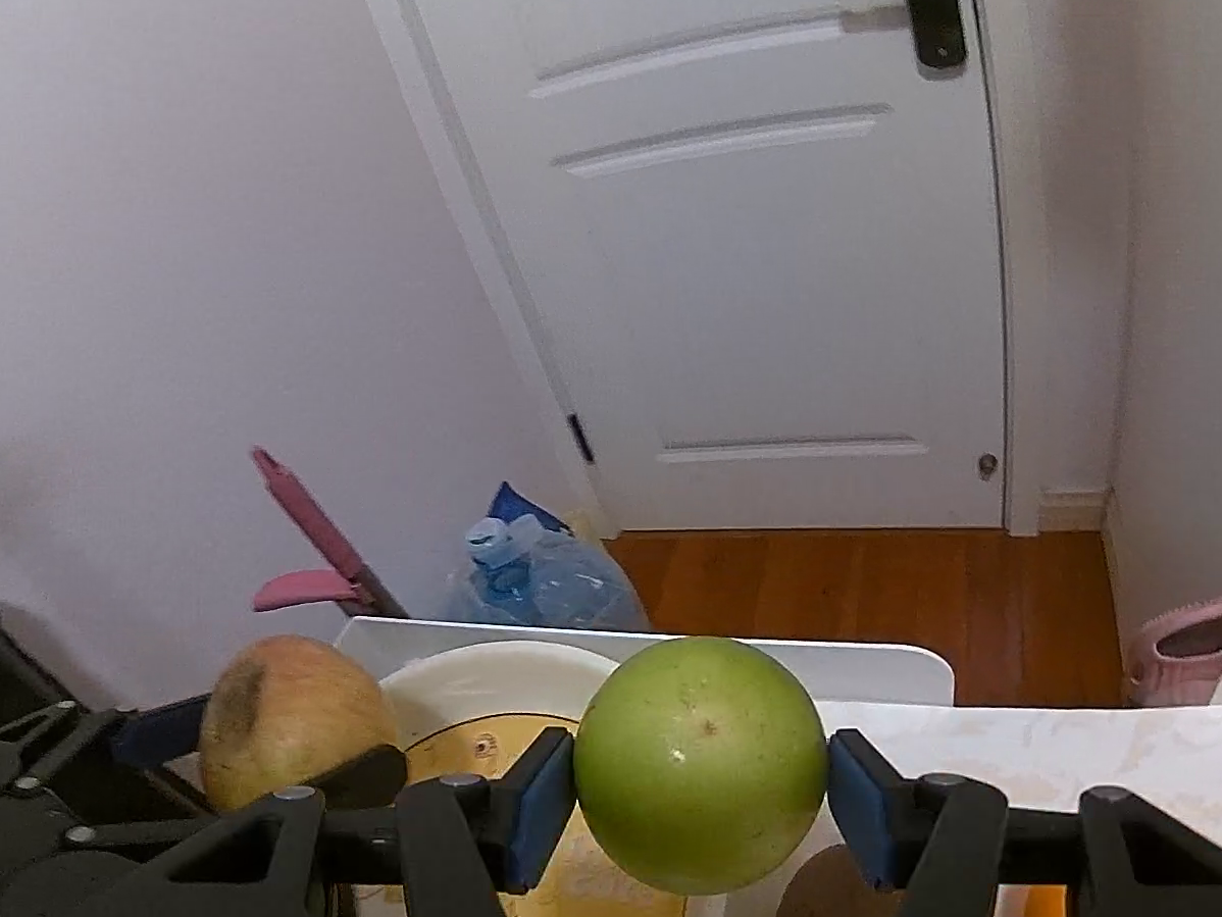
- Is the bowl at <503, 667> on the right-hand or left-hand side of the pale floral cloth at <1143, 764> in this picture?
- left
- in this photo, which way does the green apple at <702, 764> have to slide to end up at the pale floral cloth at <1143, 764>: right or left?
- right
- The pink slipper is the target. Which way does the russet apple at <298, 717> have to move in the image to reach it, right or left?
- right
